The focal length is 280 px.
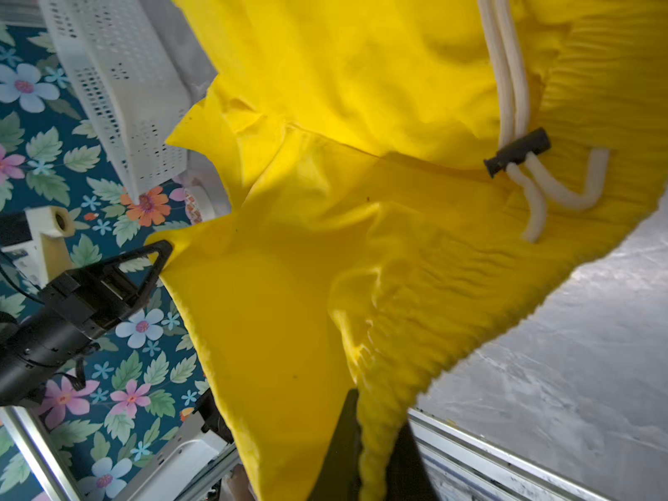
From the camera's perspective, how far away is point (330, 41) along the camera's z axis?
0.18 meters

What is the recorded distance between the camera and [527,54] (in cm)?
10.5

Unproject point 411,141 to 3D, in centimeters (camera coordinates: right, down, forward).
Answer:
(4.8, -6.3, 16.6)

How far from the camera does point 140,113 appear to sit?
41.4 cm

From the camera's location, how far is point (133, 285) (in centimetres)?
36.5

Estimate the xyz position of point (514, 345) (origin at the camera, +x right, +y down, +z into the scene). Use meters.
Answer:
(0.128, 0.063, 0.185)

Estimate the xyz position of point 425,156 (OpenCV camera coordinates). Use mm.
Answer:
(56, -53, 163)

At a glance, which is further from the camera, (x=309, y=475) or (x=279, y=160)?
(x=279, y=160)

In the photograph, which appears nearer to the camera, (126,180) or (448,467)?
(448,467)

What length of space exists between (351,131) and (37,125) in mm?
767

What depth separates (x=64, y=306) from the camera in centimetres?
31.4

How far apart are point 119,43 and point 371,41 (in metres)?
0.43

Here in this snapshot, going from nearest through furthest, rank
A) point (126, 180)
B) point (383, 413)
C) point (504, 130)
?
1. point (383, 413)
2. point (504, 130)
3. point (126, 180)

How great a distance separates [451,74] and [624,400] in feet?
0.65

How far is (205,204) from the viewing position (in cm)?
58.6

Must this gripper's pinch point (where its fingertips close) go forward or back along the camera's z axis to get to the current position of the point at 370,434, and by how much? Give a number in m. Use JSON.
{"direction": "back", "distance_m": 0.027}

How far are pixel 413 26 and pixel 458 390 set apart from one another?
0.852 ft

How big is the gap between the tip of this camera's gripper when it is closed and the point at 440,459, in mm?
283

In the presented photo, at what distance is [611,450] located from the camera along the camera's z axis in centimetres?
15.8

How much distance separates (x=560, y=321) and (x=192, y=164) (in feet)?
2.09

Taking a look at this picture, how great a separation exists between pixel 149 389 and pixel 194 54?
69.3cm

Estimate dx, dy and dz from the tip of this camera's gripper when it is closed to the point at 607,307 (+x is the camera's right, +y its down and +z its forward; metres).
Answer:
(0.136, -0.019, 0.039)

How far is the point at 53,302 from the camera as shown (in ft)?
1.02

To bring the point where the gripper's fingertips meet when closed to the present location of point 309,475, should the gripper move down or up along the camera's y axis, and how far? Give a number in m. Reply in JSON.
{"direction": "down", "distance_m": 0.058}

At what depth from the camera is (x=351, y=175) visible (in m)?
0.21

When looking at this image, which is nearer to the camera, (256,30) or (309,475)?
(309,475)

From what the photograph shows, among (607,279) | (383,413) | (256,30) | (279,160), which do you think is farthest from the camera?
(279,160)
